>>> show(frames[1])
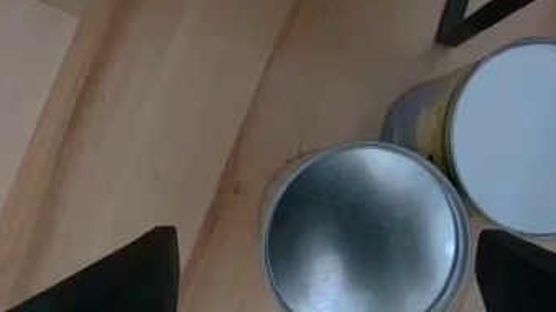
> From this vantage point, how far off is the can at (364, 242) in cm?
17.4
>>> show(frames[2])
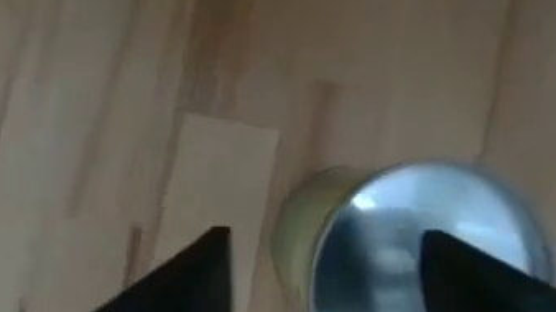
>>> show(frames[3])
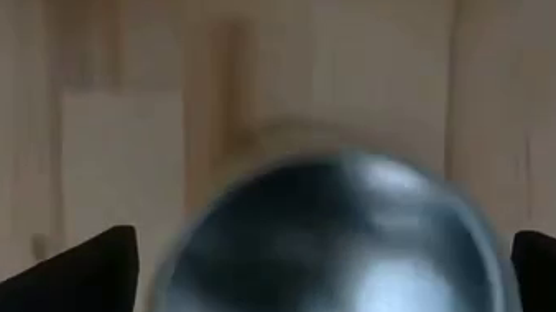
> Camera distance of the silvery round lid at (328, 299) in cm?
13.3
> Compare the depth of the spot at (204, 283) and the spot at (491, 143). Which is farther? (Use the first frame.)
spot at (204, 283)
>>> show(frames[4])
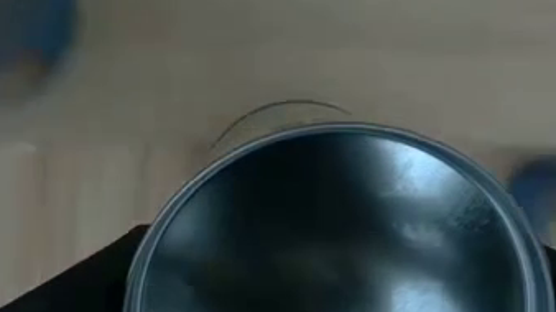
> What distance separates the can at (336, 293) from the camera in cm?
8.7
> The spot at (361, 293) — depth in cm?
8.7
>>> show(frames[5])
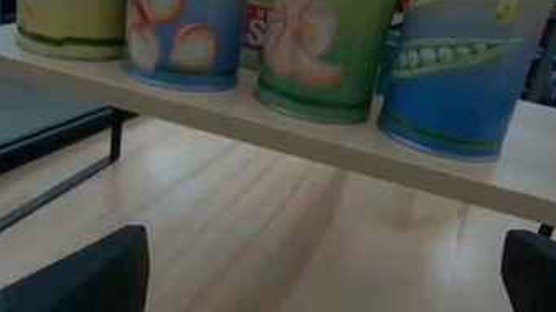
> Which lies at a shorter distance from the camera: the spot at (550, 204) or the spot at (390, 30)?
spot at (550, 204)
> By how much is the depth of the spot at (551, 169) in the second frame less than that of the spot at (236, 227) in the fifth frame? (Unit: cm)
20.2
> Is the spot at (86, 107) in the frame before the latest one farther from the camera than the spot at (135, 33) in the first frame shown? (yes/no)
No
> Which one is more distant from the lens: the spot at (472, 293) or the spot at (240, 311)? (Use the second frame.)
spot at (240, 311)
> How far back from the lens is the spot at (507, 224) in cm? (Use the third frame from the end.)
19.5
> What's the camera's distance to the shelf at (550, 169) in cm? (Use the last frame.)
26.8
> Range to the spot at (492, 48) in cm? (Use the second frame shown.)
24.6
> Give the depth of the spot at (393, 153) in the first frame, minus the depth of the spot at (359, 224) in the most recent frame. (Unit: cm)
-31.3
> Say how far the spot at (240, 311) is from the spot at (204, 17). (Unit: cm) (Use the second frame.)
12.8
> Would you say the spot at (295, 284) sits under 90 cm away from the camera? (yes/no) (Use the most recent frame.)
Yes
